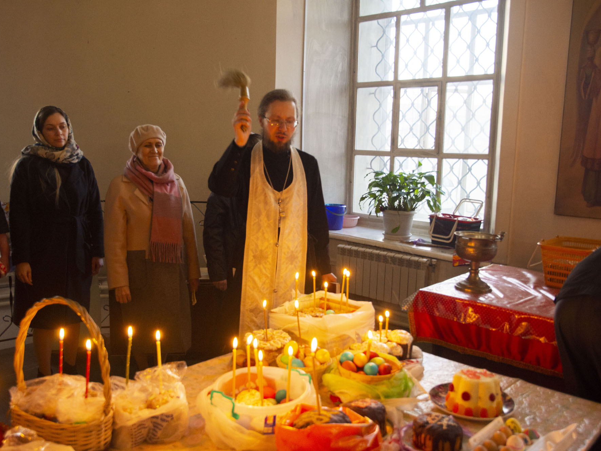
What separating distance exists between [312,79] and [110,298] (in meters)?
2.62

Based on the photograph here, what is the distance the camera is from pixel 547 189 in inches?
129

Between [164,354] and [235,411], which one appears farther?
[164,354]

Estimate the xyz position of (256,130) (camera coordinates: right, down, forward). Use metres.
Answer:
(-0.36, -0.78, 3.98)

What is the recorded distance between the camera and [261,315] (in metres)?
2.43

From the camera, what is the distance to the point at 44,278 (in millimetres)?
2551

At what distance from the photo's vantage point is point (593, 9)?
2979 millimetres

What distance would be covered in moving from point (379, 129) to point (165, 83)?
1.95m

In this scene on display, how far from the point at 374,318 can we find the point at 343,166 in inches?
125

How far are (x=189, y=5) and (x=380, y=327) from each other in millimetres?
3306

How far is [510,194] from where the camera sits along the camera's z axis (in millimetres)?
3425

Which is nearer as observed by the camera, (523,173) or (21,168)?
(21,168)

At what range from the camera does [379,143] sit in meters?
4.55

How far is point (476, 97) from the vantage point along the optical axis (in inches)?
155

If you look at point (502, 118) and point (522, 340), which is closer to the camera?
point (522, 340)

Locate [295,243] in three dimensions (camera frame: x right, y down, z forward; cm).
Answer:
(-3, 9, 246)

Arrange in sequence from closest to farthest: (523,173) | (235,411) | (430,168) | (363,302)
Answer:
(235,411), (363,302), (523,173), (430,168)

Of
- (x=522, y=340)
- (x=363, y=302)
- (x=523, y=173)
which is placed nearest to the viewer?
(x=363, y=302)

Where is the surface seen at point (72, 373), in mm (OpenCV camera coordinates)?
(-1332, 861, 2830)

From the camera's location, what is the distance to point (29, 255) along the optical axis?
8.34 ft

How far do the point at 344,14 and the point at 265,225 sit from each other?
2927 mm

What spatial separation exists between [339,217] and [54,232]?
2446 millimetres

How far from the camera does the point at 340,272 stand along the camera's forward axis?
13.8 ft
